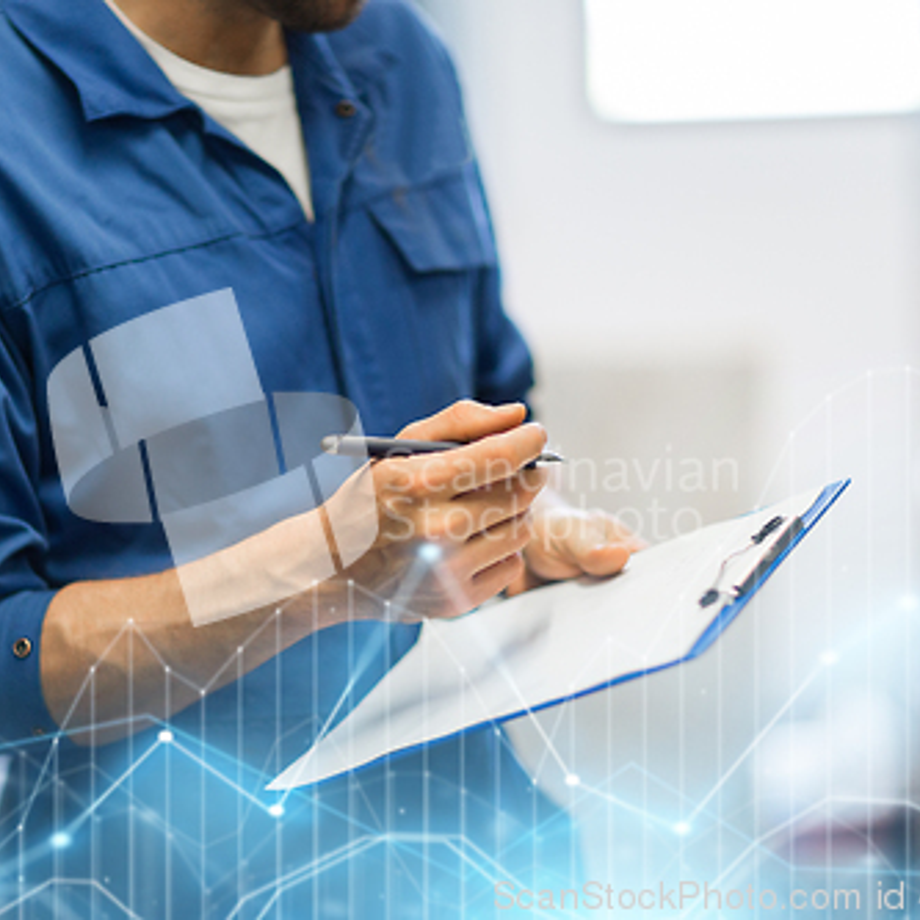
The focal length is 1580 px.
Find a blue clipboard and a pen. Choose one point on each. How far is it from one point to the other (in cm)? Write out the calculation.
Blue clipboard: at (700, 645), depth ≈ 71.8 cm
Pen: at (401, 448), depth ≈ 80.9 cm
Offset across the image ≈ 16.2 cm
Depth offset = 80.9 − 71.8 = 9.1 cm
Straight-line distance = √(offset across the image² + depth offset²) = √(16.2² + 9.1²) = 18.6 cm
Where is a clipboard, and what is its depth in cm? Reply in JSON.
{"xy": [567, 642], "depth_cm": 82.7}
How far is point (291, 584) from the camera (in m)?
0.87
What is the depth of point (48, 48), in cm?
95.8
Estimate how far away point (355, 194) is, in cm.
106.7
